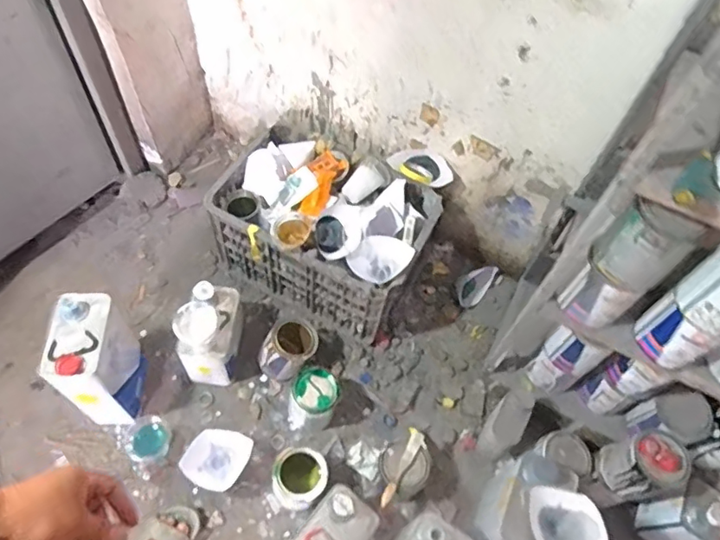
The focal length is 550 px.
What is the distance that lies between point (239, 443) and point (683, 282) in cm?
86.6

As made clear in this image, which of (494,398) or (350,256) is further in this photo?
(494,398)

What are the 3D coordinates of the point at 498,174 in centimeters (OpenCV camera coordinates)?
(31.6, -21.8, 127.4)

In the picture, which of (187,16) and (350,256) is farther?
(187,16)

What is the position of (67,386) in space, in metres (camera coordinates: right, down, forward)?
(-0.544, 0.217, 1.019)

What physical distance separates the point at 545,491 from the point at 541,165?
65.4cm

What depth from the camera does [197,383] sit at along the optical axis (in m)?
1.290

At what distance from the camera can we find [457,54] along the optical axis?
1.085 meters

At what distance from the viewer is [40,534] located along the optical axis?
1.404 ft

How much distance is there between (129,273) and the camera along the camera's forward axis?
1.431 m

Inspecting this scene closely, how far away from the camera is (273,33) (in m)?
1.375

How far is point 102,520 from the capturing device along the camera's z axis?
0.487 m

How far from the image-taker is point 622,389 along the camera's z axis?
1.127m

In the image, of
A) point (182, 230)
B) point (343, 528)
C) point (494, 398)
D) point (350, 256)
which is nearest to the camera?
point (343, 528)

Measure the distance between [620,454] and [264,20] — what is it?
1252mm

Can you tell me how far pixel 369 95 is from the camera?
4.282ft

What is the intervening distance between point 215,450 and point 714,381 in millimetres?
931

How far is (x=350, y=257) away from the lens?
3.909 ft

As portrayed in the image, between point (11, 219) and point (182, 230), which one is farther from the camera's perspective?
point (182, 230)

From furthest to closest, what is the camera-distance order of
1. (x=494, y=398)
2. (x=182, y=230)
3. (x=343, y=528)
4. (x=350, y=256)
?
(x=182, y=230), (x=494, y=398), (x=350, y=256), (x=343, y=528)

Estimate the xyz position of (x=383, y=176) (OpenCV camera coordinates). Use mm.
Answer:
(57, -226, 1340)

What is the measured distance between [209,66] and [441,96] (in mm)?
660

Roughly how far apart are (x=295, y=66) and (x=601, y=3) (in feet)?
2.454
